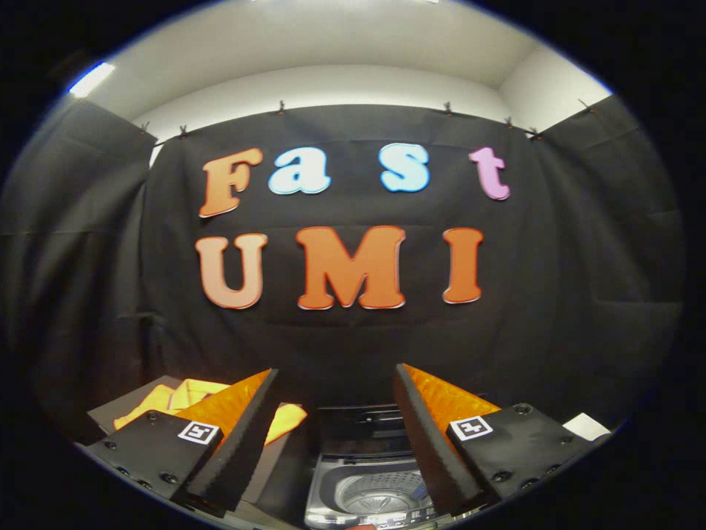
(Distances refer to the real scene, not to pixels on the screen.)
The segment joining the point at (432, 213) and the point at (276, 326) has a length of 74.6 cm.
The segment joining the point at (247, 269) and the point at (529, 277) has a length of 119.5 cm.
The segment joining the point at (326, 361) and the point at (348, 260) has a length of 44.3 cm.
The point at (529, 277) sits 84.6 cm from the camera.
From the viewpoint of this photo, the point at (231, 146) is 81.8 cm away.
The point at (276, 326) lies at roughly 82.6 cm from the camera.
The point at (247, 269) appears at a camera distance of 81.8 cm.
